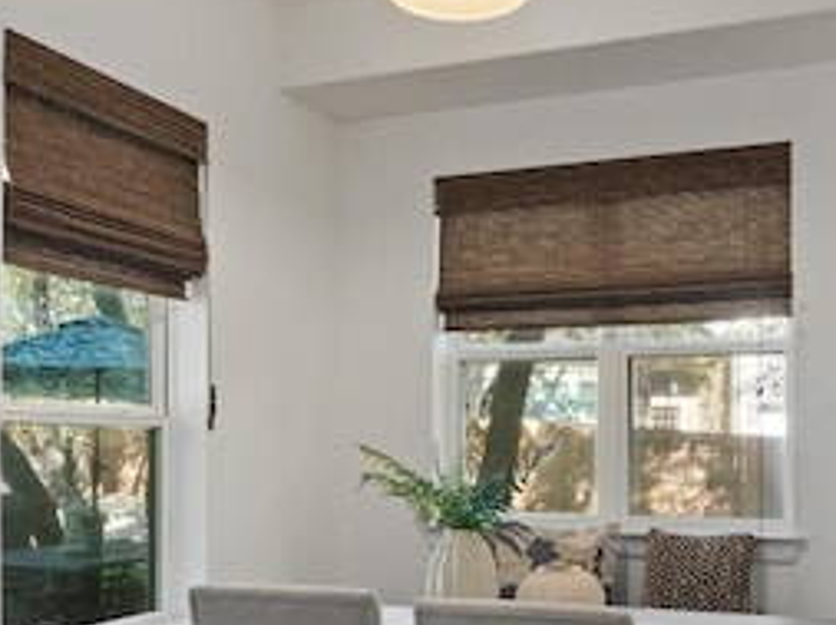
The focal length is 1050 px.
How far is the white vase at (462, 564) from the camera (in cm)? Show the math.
Edge pixels: (424, 574), (499, 574)
Physical size ≈ 20.4 cm
Size in pixels = 499 - 424 = 75 px
Depth = focal length × physical size / size in pixels = 1050 × 20.4 / 75 = 285.6 cm
